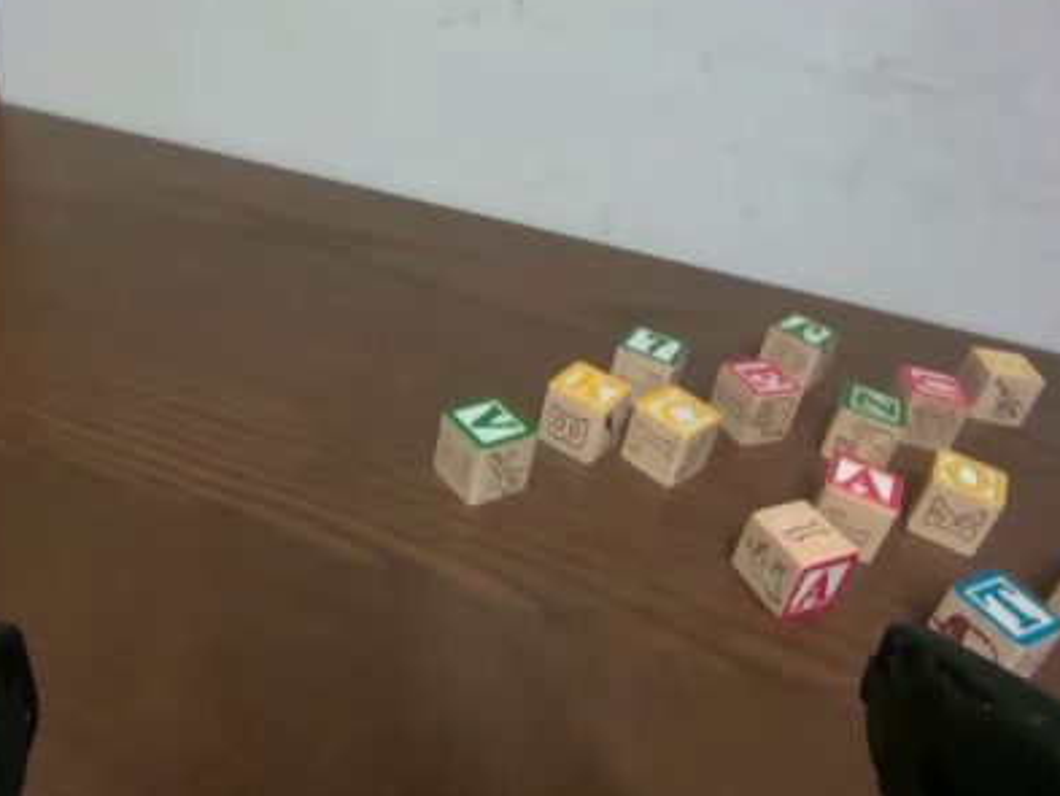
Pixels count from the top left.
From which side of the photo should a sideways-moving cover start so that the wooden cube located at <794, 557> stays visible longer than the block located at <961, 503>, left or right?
right
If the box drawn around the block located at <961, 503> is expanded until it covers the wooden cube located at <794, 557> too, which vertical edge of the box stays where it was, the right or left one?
right
